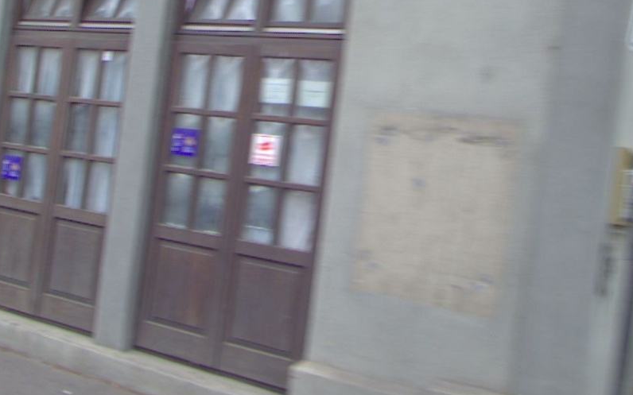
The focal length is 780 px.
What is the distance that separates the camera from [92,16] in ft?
19.0

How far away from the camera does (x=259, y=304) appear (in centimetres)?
483

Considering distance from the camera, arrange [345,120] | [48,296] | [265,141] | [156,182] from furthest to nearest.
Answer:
1. [48,296]
2. [156,182]
3. [265,141]
4. [345,120]

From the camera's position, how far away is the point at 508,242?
401 cm

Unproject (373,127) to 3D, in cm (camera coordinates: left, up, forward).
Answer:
(-32, 38, 442)

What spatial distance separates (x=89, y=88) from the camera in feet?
18.8

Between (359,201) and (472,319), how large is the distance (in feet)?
2.95

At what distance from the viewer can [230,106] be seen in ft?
16.8

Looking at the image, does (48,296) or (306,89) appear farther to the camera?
(48,296)

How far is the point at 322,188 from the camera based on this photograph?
4.65 meters

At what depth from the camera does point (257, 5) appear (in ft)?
16.3

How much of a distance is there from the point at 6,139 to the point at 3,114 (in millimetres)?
189

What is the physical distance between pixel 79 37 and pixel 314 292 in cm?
262

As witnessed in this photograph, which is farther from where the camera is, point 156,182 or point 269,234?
point 156,182

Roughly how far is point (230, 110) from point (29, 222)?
1.89 meters

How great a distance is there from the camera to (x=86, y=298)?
18.1 ft

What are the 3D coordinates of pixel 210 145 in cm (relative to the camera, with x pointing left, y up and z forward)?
(69, 32, 514)

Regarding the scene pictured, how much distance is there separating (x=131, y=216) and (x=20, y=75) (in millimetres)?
1712

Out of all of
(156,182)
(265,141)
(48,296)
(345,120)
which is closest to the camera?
(345,120)

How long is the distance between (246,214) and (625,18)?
2449 mm

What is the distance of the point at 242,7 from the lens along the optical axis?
5.10m

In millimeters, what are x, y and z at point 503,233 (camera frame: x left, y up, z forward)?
(-964, -177, 4022)
